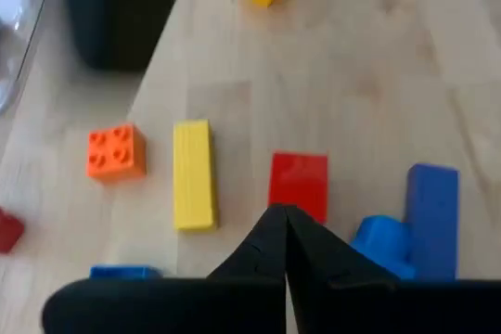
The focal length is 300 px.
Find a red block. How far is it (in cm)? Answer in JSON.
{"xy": [299, 188], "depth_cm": 16.1}
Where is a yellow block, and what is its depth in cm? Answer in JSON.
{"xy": [193, 166], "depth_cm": 18.9}
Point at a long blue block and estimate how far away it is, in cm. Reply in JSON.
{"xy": [432, 182], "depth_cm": 17.0}
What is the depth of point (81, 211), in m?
0.20
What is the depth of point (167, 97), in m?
0.23
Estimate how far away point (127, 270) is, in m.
0.16
